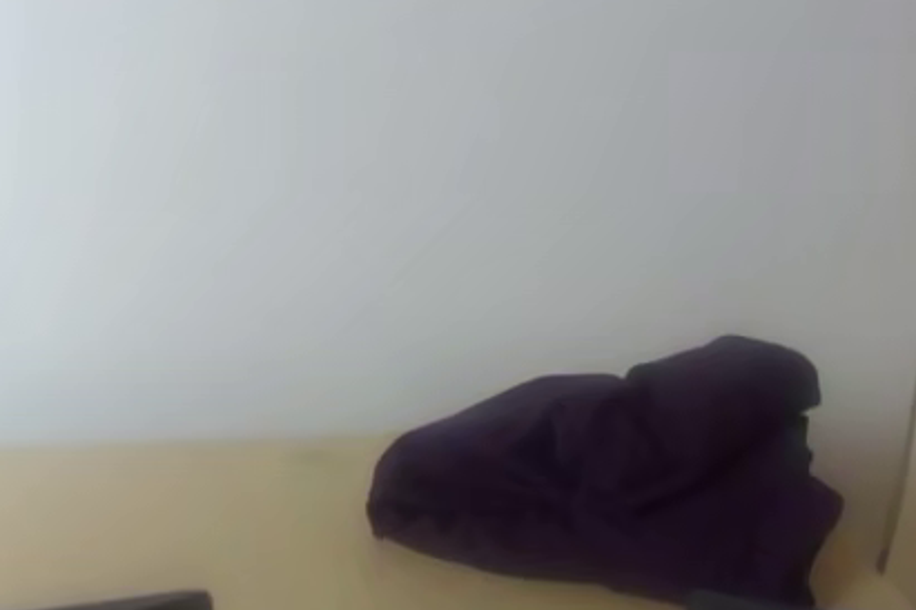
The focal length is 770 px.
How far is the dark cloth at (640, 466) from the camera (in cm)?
40.6
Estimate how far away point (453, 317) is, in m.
0.666
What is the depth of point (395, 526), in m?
0.406
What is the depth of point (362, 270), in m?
0.646
